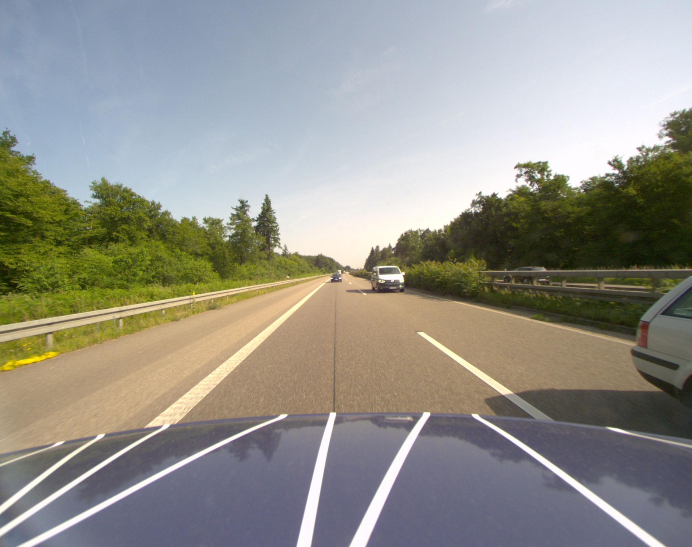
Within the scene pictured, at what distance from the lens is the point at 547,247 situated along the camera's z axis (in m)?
45.3

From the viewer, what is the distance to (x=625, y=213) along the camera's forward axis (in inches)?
1271

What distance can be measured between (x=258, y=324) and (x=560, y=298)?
8002mm

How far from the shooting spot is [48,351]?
568 centimetres

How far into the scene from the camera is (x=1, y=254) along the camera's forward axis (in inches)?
841

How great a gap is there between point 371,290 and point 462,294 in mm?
9813

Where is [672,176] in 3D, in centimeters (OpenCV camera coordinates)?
(3422, -1023, 3095)

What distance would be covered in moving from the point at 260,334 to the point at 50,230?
30.7 m

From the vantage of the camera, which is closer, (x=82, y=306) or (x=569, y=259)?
(x=82, y=306)

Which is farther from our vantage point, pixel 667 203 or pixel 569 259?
pixel 569 259

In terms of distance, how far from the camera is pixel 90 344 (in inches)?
260

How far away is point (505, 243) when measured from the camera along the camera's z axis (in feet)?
184

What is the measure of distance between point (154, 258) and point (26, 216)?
11167 mm

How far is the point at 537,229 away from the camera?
44.6 m

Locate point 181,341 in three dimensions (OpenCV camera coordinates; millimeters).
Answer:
(-4386, 1801, 7163)

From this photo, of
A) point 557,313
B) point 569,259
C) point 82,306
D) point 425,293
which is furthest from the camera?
point 569,259

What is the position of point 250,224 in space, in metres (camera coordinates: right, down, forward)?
(-19.21, -9.67, 54.31)

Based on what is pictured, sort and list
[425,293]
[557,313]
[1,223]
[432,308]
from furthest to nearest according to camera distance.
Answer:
[1,223] → [425,293] → [432,308] → [557,313]

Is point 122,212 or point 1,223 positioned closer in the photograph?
point 1,223

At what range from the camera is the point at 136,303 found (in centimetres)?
1018

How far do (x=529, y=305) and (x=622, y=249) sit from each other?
40589mm

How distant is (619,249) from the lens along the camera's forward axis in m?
33.4

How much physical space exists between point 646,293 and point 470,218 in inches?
2556
